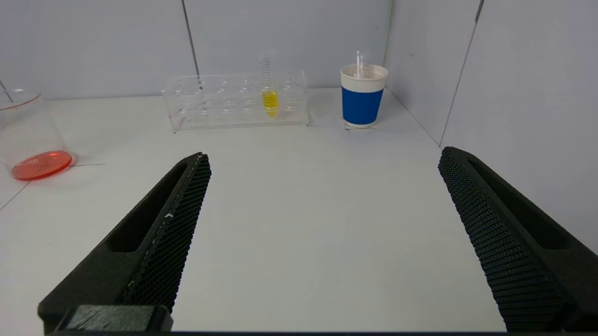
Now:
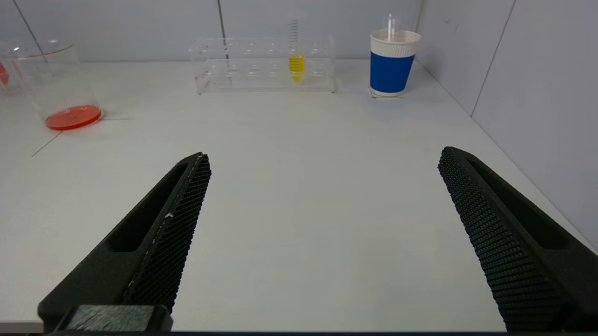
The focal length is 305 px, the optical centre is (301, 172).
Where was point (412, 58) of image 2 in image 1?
[381, 91]
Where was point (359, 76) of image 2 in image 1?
[332, 108]
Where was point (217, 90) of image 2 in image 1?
[192, 128]
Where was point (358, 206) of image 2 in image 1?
[336, 247]
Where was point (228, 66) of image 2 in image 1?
[202, 103]
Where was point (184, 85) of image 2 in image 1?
[159, 124]
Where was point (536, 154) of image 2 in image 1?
hidden
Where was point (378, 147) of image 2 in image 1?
[354, 183]
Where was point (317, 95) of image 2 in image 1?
[292, 130]
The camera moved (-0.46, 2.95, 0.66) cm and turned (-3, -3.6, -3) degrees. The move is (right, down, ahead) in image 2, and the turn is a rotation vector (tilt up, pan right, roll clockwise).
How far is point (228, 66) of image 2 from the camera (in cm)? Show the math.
Same point in image 1: (202, 103)
Lens distortion: small
Corrected for the turn = (202, 103) rotated by (3, 3.6, 3) degrees = (226, 83)
Shift in y = 83 - 66 = 17 px
Pixels from centre = 83 - 172 = -89 px
Depth = (focal length * move down - pixels from centre * move ahead) / shift = (305 * 2.95 - (-89) * 0.66) / 17 = (899.75 - (-58.74)) / 17 = 958.49 / 17 = 56.4 cm
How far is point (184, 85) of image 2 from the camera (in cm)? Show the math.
Same point in image 1: (159, 124)
Lens distortion: small
Corrected for the turn = (159, 124) rotated by (3, 3.6, 3) degrees = (183, 102)
Shift in y = 102 - 85 = 17 px
Pixels from centre = 102 - 172 = -70 px
Depth = (focal length * move down - pixels from centre * move ahead) / shift = (305 * 2.95 - (-70) * 0.66) / 17 = (899.75 - (-46.2)) / 17 = 945.95 / 17 = 55.6 cm
